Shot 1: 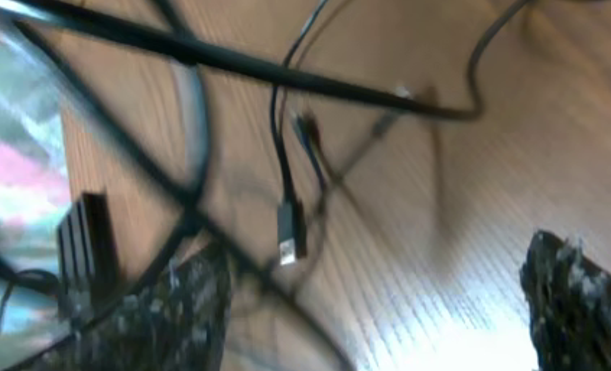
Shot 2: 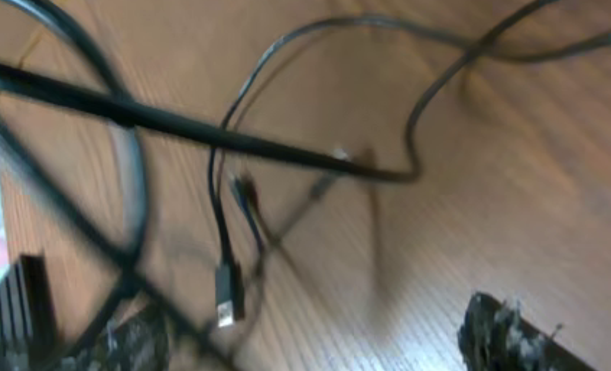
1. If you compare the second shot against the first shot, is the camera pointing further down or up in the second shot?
Up.
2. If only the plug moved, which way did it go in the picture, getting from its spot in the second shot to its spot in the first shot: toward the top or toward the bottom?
Toward the top.
